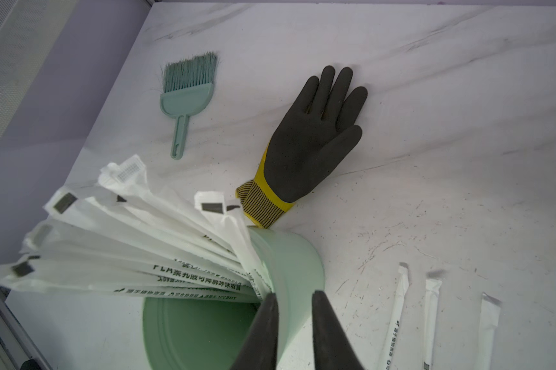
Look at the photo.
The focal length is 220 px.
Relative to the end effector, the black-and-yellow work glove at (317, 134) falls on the right.
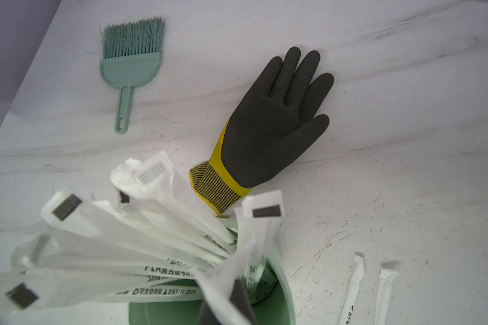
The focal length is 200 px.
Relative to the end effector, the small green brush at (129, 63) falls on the left.
